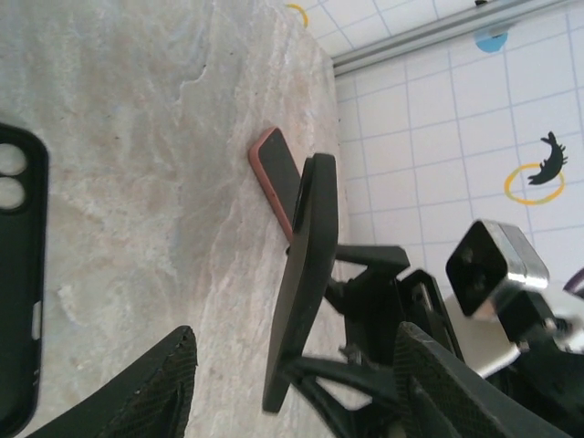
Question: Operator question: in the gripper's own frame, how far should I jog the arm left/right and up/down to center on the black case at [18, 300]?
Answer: Left 0.138 m; down 0.044 m

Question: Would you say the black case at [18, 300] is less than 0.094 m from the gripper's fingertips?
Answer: No

